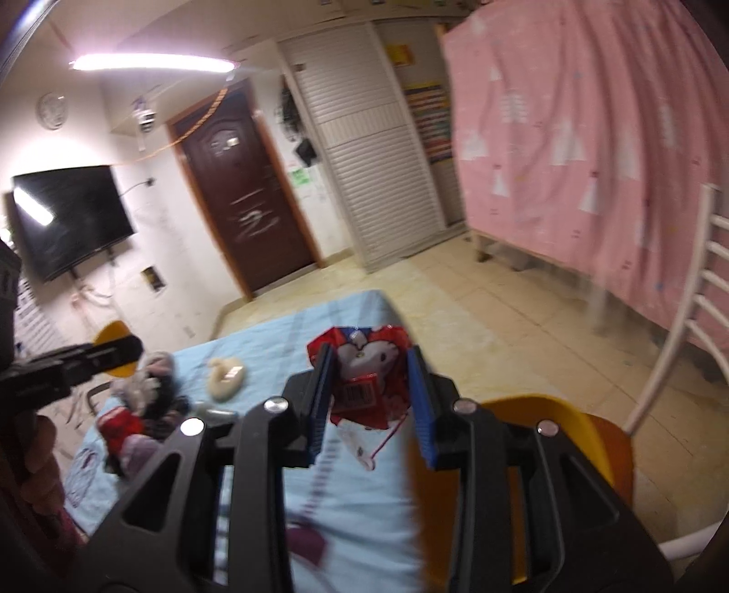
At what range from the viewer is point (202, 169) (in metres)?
2.148

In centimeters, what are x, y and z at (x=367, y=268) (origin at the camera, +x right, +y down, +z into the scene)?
(-1.4, -15.2, 223.4)

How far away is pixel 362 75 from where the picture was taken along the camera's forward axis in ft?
5.394

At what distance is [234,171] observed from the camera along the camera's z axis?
2.278 meters

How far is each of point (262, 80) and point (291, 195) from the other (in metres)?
1.171

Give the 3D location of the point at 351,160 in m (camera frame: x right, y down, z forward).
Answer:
(-0.125, -0.914, 1.882)

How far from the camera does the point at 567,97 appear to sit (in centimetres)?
71.2

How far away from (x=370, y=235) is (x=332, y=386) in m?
2.081

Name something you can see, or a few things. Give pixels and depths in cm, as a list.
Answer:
- crinkled red foil wrapper (364, 365): 11.4 cm

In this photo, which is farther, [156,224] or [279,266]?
[279,266]

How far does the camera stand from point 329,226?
8.625ft

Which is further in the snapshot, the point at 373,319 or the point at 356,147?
the point at 356,147

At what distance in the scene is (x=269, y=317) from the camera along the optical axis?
86.56 inches

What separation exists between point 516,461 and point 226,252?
109.89 inches

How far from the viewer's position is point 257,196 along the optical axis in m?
2.428

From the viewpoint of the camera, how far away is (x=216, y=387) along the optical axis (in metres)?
0.280

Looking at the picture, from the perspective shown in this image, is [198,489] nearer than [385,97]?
Yes

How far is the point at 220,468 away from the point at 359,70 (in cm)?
227.9
